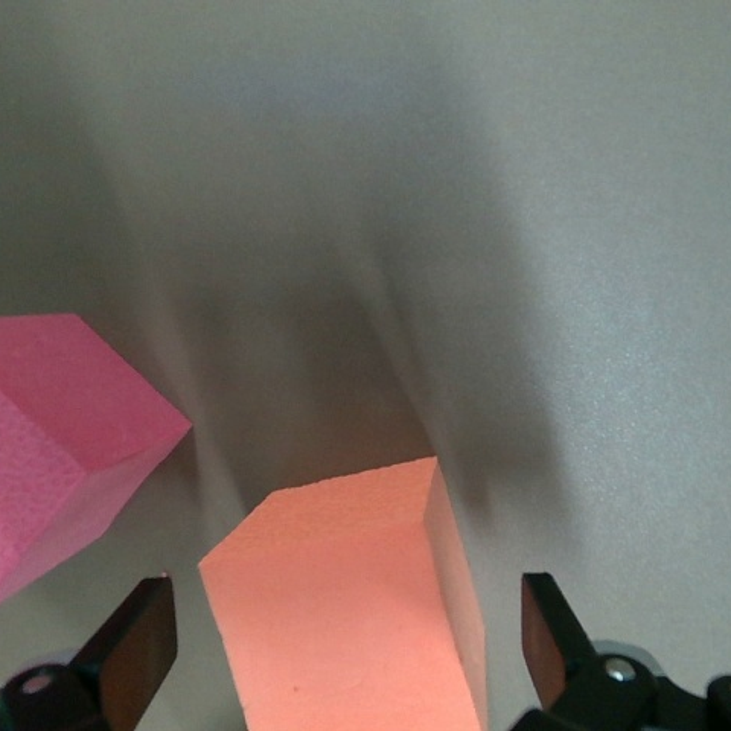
- Could you tell me the side and height adjustment to line the gripper up with the pink block at pixel (x=31, y=433)? Tell me briefly.
- That's 0.080 meters to the left and 0.045 meters up.
- how much distance between gripper fingers and the orange block at pixel (x=346, y=609)
Tell me briefly.
- Around 0.034 meters, I'd say.
